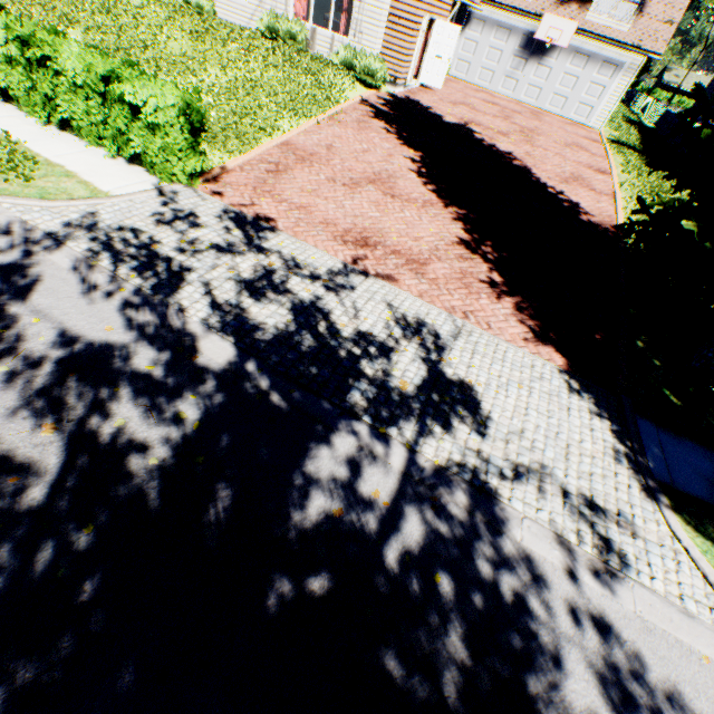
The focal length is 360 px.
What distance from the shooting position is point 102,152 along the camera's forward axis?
318 inches

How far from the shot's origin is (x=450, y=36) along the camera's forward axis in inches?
610

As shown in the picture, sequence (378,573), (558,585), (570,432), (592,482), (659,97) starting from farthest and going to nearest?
1. (659,97)
2. (570,432)
3. (592,482)
4. (558,585)
5. (378,573)

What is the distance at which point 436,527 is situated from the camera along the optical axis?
13.3 ft

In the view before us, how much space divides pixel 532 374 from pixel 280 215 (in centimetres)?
625

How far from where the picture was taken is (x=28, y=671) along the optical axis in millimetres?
2645

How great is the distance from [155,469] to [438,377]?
400cm

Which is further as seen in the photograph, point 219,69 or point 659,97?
point 659,97

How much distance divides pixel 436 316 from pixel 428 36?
16.6 m

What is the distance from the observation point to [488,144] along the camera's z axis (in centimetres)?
1328

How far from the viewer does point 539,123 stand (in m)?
17.8

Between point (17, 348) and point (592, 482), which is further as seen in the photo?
point (592, 482)

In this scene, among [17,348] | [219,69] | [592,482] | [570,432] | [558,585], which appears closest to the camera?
[558,585]

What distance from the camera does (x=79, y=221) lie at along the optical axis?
6320 mm

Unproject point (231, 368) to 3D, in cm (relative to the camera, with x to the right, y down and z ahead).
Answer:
(-173, 16, 491)

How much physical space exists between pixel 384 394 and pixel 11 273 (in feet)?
18.6

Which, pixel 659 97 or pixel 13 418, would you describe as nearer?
pixel 13 418

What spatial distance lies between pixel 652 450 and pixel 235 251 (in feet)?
25.6

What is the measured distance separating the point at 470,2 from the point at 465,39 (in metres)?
2.93

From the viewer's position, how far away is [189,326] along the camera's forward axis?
525cm

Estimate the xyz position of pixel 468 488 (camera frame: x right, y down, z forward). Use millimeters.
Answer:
(1394, 1647, 4484)

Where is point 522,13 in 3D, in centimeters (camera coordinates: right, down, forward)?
(855, -1770, 1842)

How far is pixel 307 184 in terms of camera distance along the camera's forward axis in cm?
914
